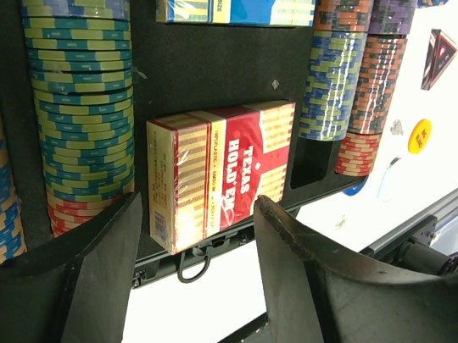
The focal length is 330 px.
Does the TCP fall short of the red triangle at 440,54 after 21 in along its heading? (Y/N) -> N
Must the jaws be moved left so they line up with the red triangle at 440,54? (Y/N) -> N
